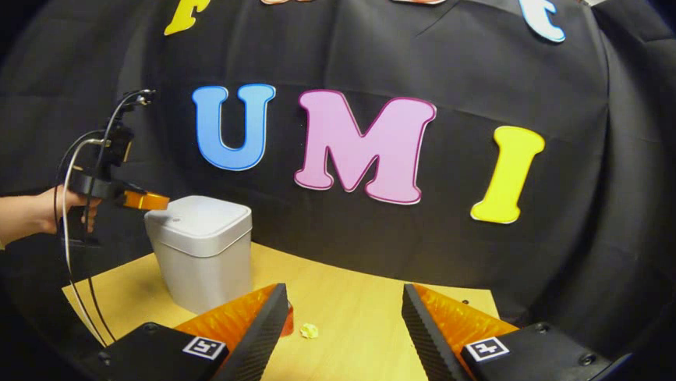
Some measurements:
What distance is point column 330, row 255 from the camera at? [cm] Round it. 82
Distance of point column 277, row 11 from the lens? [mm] 585
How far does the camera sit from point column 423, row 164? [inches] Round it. 24
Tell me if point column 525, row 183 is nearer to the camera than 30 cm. No.
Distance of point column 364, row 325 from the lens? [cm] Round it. 56
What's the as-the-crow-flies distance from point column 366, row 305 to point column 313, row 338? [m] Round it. 0.20
